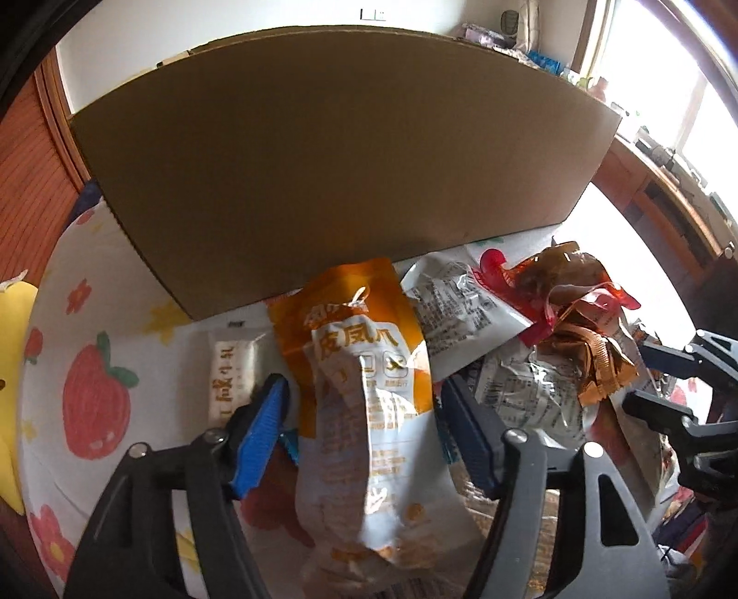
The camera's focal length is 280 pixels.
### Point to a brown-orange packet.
(590, 360)

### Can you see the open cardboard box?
yes

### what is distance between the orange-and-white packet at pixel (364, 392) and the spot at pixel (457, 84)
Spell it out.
eleven centimetres

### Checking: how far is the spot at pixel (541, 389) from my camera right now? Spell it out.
eleven centimetres

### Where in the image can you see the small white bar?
(230, 373)

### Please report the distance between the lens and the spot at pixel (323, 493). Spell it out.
eight centimetres

